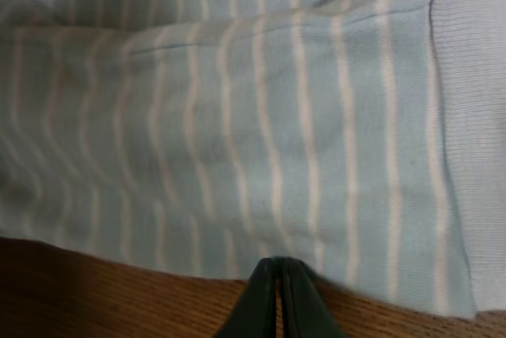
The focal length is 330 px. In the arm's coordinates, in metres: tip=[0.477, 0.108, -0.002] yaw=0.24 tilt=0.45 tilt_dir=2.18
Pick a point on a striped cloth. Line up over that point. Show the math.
Striped cloth: at (202, 132)
Where the gripper would land: (286, 270)
Gap right in the image ≈ -0.025 m
Gap up in the image ≈ 0.041 m
Image right, in the arm's axes = (cos(yaw), sin(yaw)) = (cos(0.24), sin(0.24)) = (0.971, 0.238)
Image up, in the arm's axes = (-sin(yaw), cos(yaw)) = (-0.238, 0.971)
Move = gap right × image right + gap up × image up = -0.025 × (0.971, 0.238) + 0.041 × (-0.238, 0.971) = (-0.034, 0.034) m
New position = tip + move = (0.477, 0.108) + (-0.034, 0.034) = (0.443, 0.142) m
Distance to move = √((-0.034)² + 0.034²) = 0.048 m
Lined up already (within 0.02 m)? 0.048 ≥ 0.02, so no
